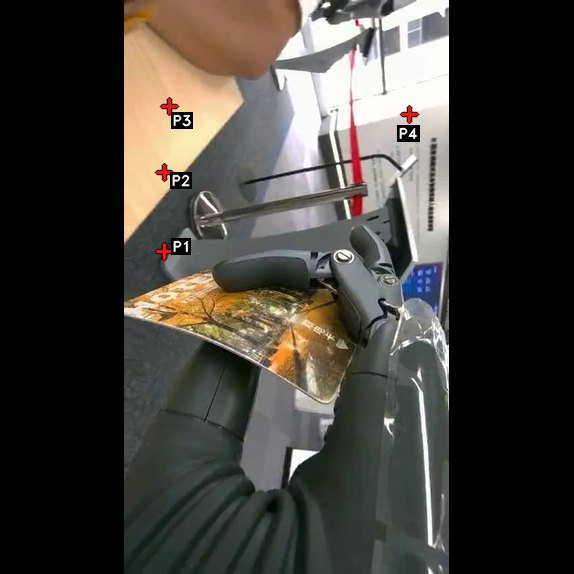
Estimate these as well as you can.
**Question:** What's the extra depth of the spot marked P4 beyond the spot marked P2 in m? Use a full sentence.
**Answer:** Seen from the camera, the spot marked P4 lies further off than the spot marked P2 by about 3.997 metres.

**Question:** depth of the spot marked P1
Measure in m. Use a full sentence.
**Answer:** The depth of the spot marked P1 is 1.383 metres.

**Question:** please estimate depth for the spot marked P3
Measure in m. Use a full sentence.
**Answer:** From the viewpoint of this photo, the spot marked P3 is 0.337 metres away.

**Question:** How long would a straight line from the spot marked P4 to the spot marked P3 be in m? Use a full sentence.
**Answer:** The actual distance between the spot marked P4 and the spot marked P3 is close to 5.016 metres.

